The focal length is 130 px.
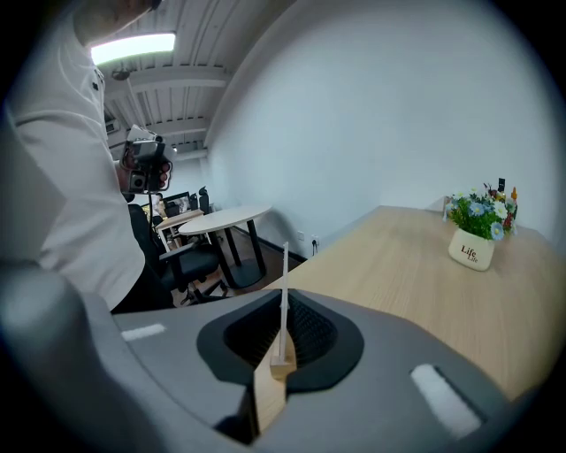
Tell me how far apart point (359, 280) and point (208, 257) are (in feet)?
3.350

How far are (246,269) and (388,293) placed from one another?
170.0cm

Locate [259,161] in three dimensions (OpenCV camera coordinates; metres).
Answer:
(-0.316, -0.820, 1.607)

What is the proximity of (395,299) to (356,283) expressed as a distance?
3.22 inches

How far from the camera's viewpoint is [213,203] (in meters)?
4.688

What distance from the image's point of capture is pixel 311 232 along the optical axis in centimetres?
130.5

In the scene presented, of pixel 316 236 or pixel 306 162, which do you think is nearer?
pixel 306 162

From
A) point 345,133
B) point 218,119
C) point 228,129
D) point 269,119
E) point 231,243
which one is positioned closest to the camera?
point 345,133

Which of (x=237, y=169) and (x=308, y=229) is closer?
(x=308, y=229)

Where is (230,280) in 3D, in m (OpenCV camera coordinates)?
(-0.599, 0.626, 1.359)

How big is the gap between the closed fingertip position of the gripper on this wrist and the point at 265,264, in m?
1.720

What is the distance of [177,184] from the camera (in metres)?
4.270

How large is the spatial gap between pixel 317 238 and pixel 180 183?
563.2 centimetres

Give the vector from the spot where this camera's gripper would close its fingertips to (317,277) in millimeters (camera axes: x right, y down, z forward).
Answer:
(82, 66, 178)

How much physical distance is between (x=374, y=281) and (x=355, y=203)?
0.757 m

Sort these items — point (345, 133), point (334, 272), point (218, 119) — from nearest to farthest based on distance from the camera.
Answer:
point (334, 272), point (345, 133), point (218, 119)

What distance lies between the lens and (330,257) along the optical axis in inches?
13.67

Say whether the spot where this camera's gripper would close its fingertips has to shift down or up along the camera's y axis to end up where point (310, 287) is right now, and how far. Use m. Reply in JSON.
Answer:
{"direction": "down", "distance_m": 0.078}

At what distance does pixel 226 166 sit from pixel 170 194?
3.582m

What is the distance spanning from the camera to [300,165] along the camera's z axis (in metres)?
1.130

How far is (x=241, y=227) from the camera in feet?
10.267

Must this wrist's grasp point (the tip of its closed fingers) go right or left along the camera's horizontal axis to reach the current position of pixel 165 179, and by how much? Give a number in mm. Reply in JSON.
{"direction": "left", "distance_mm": 231}

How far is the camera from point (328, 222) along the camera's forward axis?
1102 millimetres

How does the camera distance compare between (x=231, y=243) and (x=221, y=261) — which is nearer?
(x=221, y=261)

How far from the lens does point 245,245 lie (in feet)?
7.954

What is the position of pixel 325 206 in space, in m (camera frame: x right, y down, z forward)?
(0.349, -0.152, 1.072)

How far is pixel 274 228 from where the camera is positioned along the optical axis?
1.843 m
